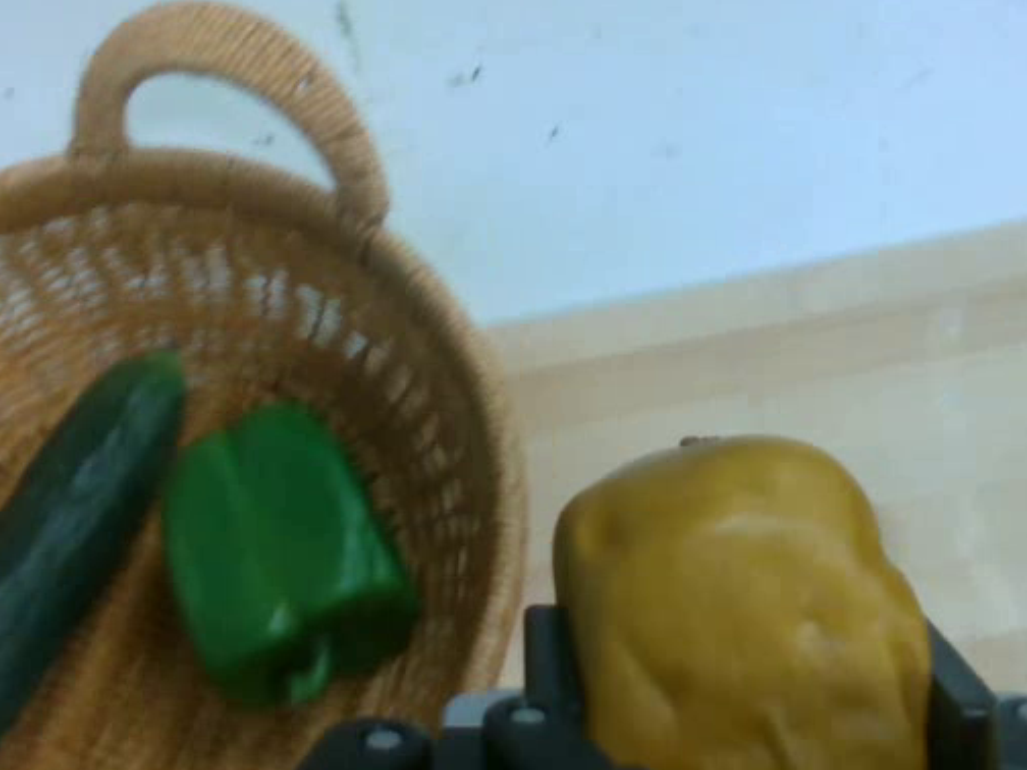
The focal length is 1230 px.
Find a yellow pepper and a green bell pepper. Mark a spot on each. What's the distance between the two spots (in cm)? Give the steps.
Yellow pepper: at (748, 640), depth ≈ 14.7 cm
Green bell pepper: at (280, 553), depth ≈ 34.9 cm
Gap in the image plane ≈ 9.6 cm
Depth gap = 34.9 - 14.7 = 20.2 cm
Straight-line distance = √(gap in the image plane² + depth gap²) = √(9.6² + 20.2²) = 22.4 cm
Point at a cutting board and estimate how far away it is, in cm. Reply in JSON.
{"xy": [1009, 426], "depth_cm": 41.9}
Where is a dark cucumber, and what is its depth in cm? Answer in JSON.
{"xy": [11, 610], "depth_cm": 36.5}
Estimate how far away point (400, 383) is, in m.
0.409
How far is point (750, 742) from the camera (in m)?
0.144
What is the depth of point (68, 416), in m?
0.408
